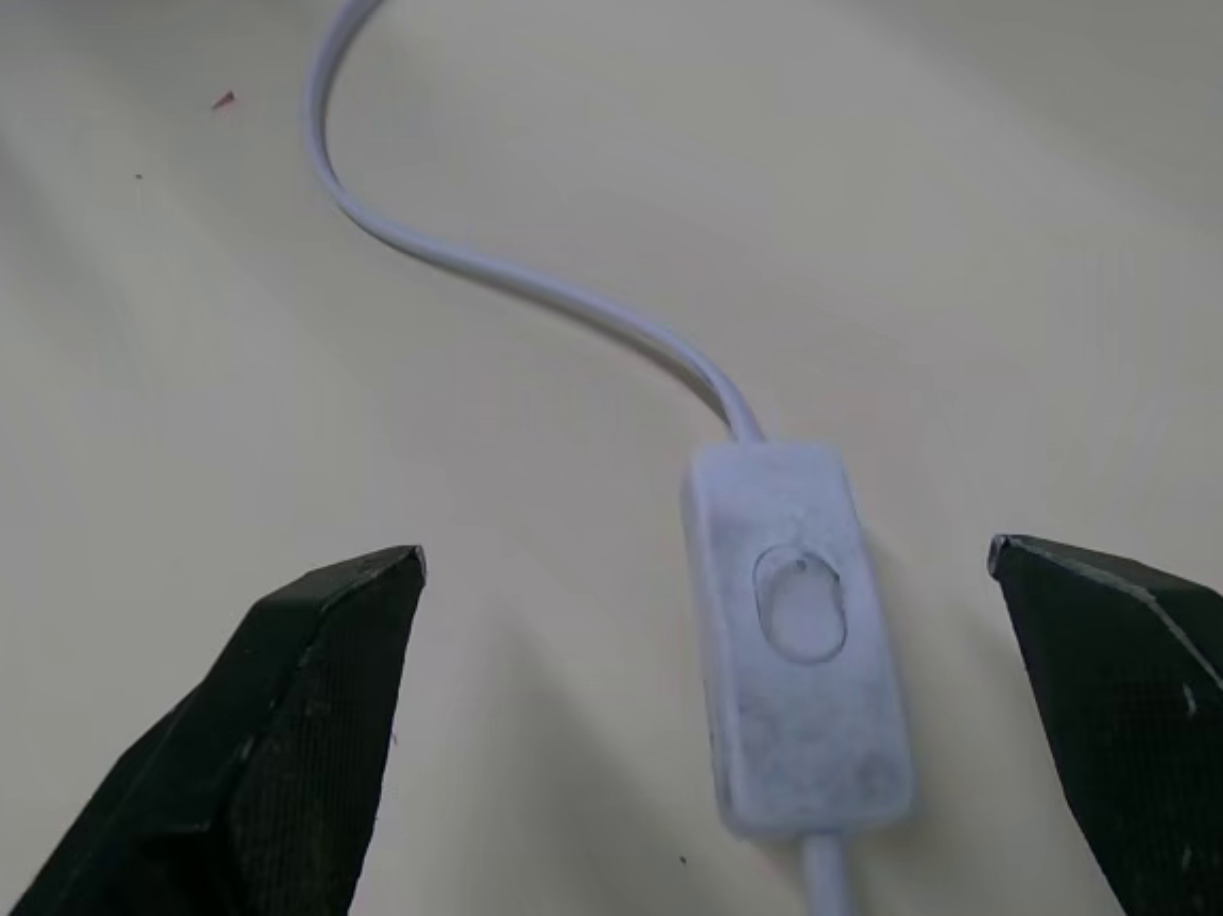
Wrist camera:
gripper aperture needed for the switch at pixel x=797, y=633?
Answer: 1.2 centimeters
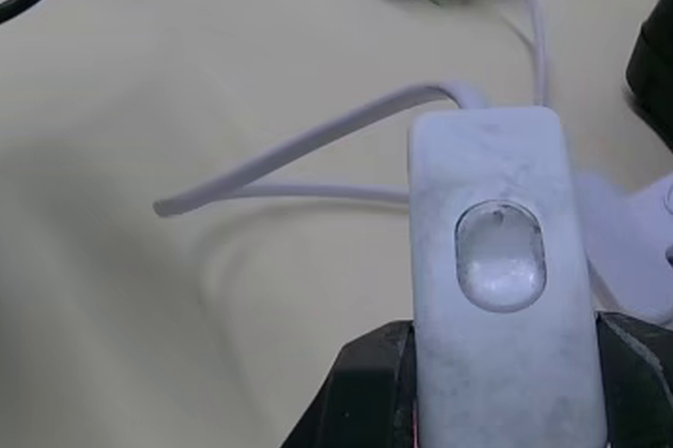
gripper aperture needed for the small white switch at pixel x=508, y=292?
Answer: 1.1 centimeters
